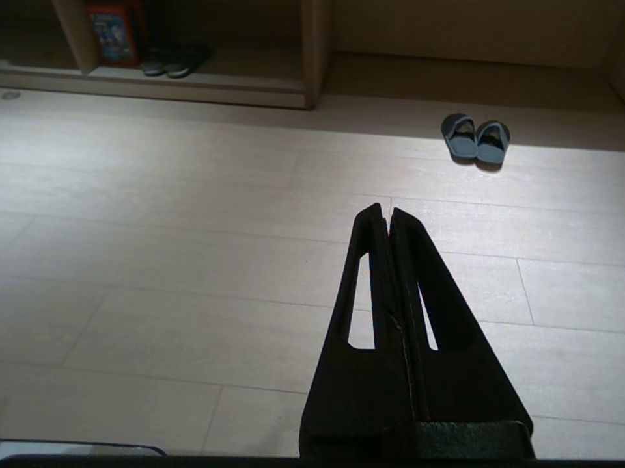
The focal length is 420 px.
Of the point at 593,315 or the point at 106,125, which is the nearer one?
the point at 593,315

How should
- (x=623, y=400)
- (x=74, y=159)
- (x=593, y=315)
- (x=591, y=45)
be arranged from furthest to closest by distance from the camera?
(x=591, y=45) → (x=74, y=159) → (x=593, y=315) → (x=623, y=400)

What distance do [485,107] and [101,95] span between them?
1403 millimetres

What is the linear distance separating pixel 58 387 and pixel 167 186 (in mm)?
590

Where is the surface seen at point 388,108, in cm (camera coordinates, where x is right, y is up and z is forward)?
(27.7, 45.5, 149.6)

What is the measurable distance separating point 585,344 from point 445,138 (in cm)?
78.7

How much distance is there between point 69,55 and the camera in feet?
5.536

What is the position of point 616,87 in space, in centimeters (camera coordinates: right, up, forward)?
(120.1, 58.2, 153.4)

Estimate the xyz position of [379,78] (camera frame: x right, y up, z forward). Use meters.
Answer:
(0.272, 0.622, 1.663)

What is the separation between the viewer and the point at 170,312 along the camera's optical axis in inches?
35.79

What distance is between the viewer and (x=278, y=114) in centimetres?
149.3

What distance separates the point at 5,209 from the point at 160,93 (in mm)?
645

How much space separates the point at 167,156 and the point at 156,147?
6.8 cm

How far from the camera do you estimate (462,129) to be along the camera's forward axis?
4.333 feet

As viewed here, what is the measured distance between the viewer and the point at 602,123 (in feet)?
4.541

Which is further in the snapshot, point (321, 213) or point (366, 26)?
point (366, 26)

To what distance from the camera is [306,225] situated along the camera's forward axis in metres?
1.085

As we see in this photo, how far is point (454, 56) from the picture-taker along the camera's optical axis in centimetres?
177.3

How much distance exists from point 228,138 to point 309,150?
27.2 cm

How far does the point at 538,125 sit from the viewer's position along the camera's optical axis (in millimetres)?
1388

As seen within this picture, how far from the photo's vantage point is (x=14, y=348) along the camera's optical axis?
866 millimetres

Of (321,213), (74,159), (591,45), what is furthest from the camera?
(591,45)

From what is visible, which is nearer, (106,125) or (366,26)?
(106,125)
